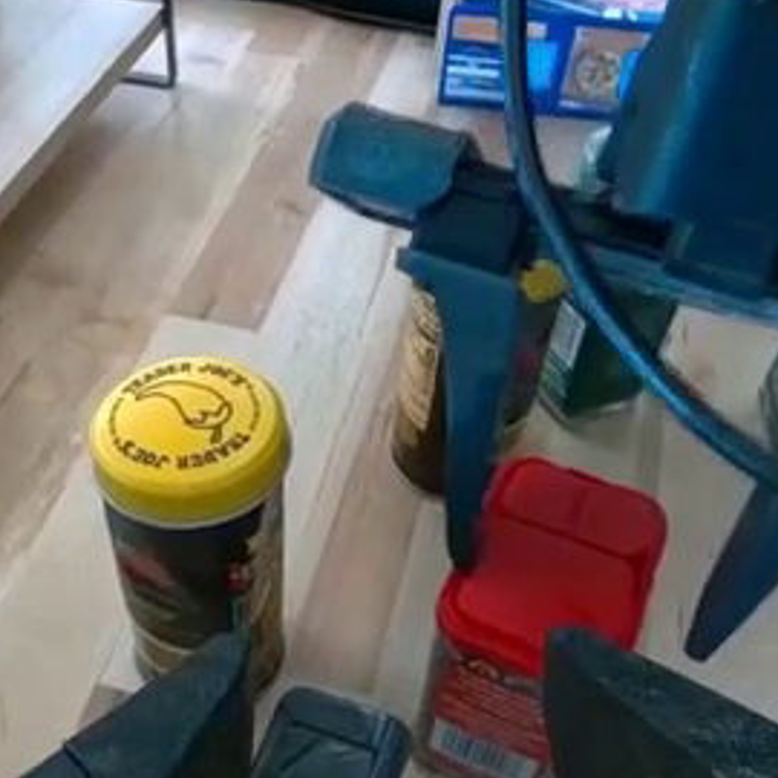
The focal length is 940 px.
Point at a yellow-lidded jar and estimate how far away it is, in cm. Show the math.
Location: (191, 430)
Edges: (108, 522), (280, 522)
Size in the image = 280 - 108 = 172 px
Real size ~ 4.4 cm
Distance from the camera = focal length * real size / size in the image = 940 * 4.4 / 172 = 24.0 cm
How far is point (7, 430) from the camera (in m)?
0.375
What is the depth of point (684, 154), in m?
0.150
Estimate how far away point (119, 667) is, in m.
0.309
